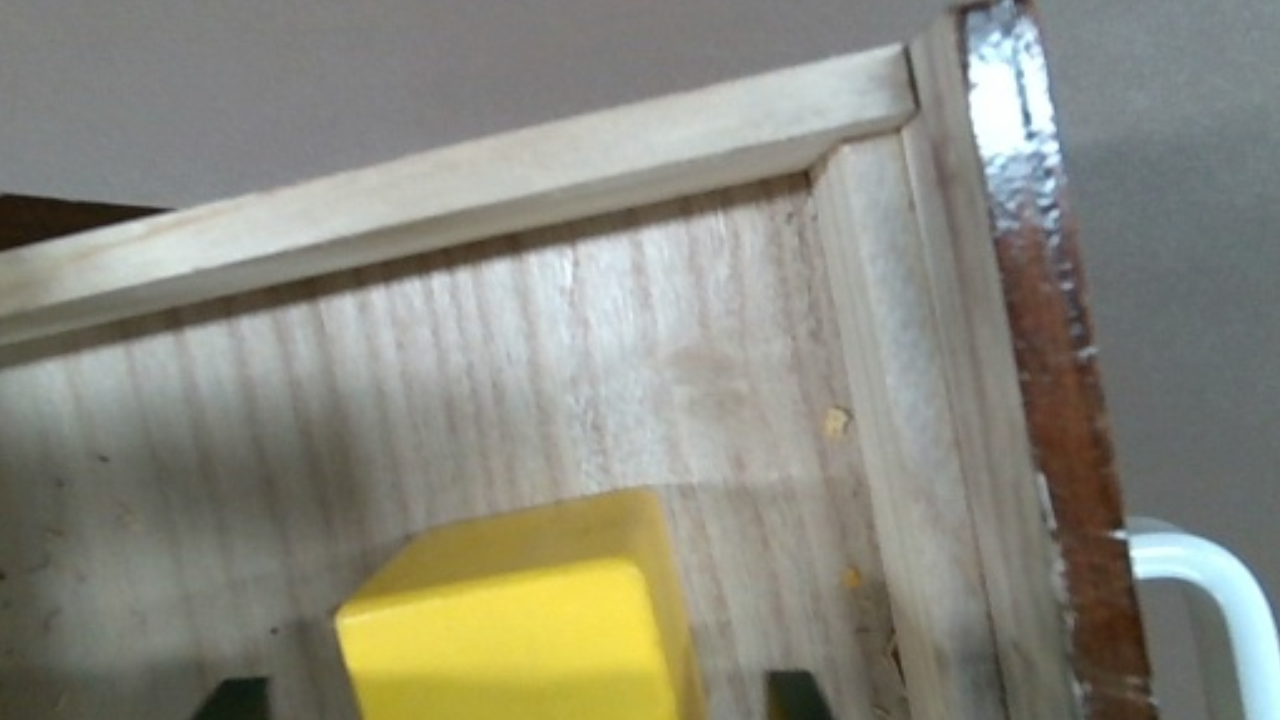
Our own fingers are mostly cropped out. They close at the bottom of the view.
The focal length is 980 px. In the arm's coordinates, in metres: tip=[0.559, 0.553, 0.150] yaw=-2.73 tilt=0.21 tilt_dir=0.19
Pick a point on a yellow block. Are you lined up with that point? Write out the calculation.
Yellow block: at (528, 688)
Where the gripper would land: (519, 703)
Gap right in the image ≈ 0.007 m
Gap up in the image ≈ 0.012 m
Image right, in the arm's axes = (cos(yaw), sin(yaw)) = (cos(-2.73), sin(-2.73)) = (-0.916, -0.400)
Image up, in the arm's axes = (-sin(yaw), cos(yaw)) = (0.400, -0.916)
Move = gap right × image right + gap up × image up = 0.007 × (-0.916, -0.400) + 0.012 × (0.400, -0.916) = (-0.002, -0.014) m
Target = tip + move = (0.559, 0.553) + (-0.002, -0.014) = (0.557, 0.539) m
Distance to move = √((-0.002)² + (-0.014)²) = 0.014 m
Lined up (within 0.02 m)? 0.014 < 0.02, so yes
